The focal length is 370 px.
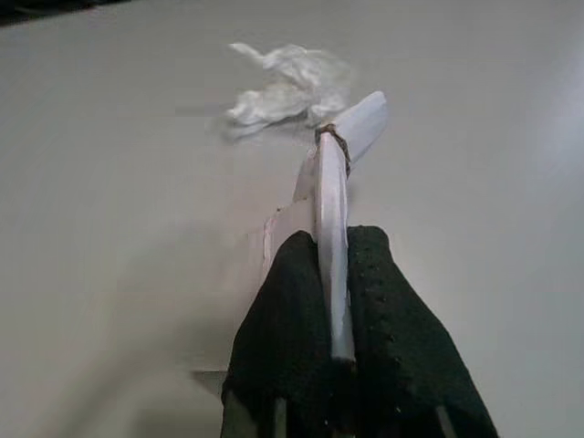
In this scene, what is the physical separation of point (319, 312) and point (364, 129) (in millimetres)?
74

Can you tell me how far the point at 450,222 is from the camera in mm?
174

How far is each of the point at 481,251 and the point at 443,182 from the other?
4.9 centimetres

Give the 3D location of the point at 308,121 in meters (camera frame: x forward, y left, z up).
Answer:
(0.228, -0.009, 0.060)

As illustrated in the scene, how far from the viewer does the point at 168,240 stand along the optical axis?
16.8 centimetres

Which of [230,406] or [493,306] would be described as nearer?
[230,406]

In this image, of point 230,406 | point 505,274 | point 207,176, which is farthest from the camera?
point 207,176

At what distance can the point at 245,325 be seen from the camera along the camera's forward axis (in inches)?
2.56

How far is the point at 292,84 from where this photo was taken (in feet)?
0.73

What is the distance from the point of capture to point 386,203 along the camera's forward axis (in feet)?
0.61

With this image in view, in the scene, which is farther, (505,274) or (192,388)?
(505,274)

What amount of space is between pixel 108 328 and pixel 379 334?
0.11 m

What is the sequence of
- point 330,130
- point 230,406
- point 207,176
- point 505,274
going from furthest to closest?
1. point 207,176
2. point 505,274
3. point 330,130
4. point 230,406

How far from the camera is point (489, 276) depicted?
0.15 meters

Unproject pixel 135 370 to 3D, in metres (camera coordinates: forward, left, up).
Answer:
(0.123, 0.053, -0.050)

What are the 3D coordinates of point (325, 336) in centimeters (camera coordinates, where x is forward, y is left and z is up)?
(6.2, -0.5, -1.9)

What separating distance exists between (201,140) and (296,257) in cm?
18.0

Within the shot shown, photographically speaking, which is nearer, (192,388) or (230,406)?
(230,406)

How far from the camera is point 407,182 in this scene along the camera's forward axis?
198 millimetres

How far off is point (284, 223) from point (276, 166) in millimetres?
102

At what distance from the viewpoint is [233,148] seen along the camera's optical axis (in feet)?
0.74

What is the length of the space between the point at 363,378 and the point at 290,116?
0.19 meters

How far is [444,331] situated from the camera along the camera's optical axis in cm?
6.3
